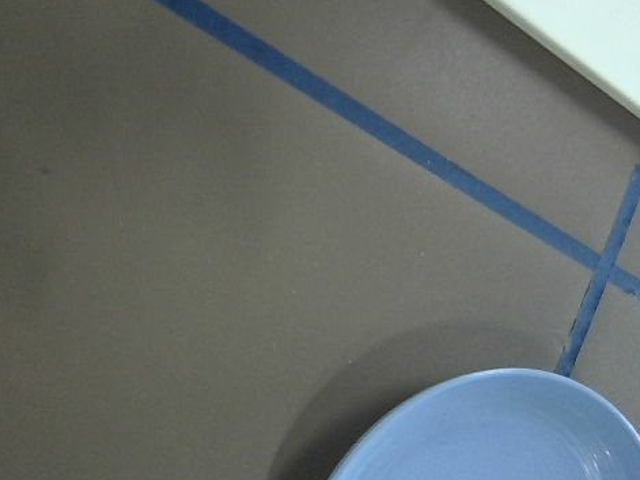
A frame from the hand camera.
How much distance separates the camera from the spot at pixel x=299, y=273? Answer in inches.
10.6 in
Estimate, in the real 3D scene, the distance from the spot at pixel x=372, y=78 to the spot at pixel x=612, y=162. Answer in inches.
5.4 in
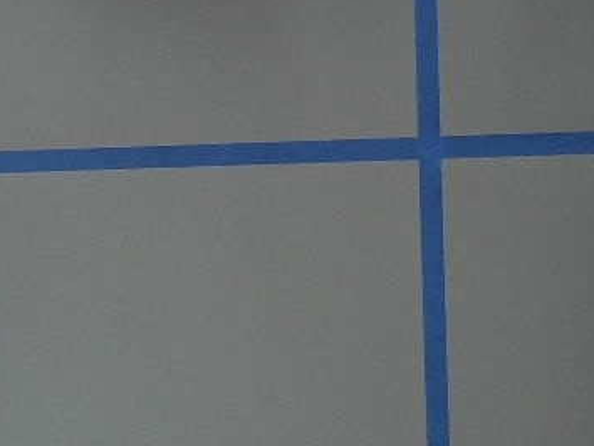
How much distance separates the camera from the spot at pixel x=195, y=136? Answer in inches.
13.8 in
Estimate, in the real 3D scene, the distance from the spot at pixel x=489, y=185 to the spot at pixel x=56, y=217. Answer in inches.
7.7 in
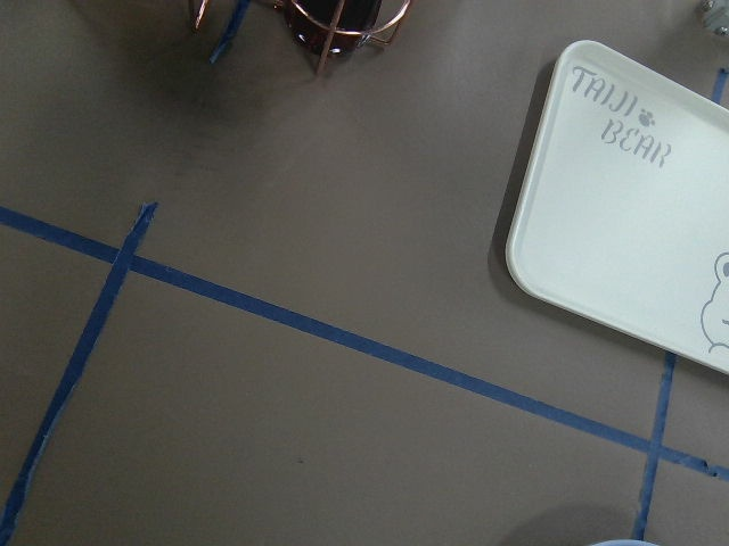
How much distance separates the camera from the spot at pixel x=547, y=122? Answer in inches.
16.3 in
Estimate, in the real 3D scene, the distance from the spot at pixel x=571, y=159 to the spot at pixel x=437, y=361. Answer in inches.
7.7 in
